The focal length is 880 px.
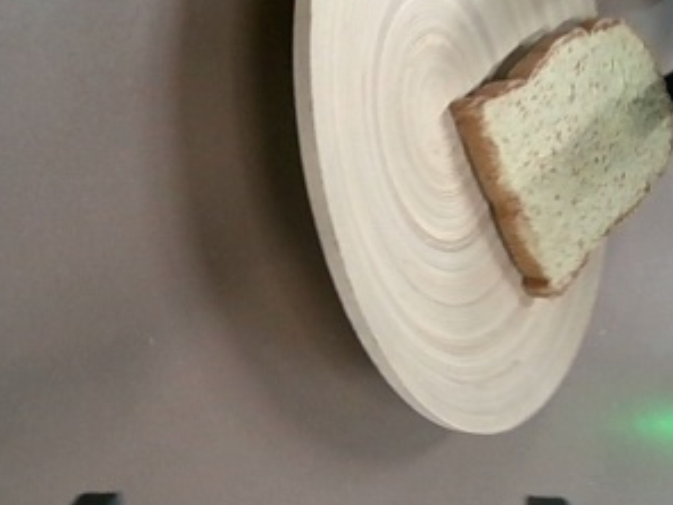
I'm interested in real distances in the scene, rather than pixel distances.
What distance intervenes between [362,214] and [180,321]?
0.291 feet

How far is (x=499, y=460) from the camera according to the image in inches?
19.48

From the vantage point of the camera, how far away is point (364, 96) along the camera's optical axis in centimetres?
36.4

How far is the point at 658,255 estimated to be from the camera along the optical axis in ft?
2.50

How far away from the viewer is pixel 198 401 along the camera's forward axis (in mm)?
308

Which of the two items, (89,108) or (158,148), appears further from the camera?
(158,148)

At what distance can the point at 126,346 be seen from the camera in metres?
0.28

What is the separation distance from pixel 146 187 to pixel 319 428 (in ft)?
0.42

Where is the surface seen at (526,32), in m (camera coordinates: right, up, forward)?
(0.107, 0.123, 0.487)

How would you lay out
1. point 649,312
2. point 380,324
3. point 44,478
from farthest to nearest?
1. point 649,312
2. point 380,324
3. point 44,478

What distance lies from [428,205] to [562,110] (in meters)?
0.12

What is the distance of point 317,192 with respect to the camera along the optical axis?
0.29 m

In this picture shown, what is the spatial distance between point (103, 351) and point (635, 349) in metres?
0.53

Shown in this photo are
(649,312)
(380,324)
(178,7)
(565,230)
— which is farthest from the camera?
(649,312)

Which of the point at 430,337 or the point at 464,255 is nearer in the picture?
the point at 430,337

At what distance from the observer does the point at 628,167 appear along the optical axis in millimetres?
522

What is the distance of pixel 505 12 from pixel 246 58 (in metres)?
0.19

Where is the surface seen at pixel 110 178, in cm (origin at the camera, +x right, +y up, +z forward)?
(-7.1, 2.3, 27.9)

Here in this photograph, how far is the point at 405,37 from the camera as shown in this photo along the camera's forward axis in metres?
0.40

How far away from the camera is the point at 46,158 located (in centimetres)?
26.1

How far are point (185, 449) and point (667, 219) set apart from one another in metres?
0.60

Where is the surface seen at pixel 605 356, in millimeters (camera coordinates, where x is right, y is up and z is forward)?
(199, -76, 644)
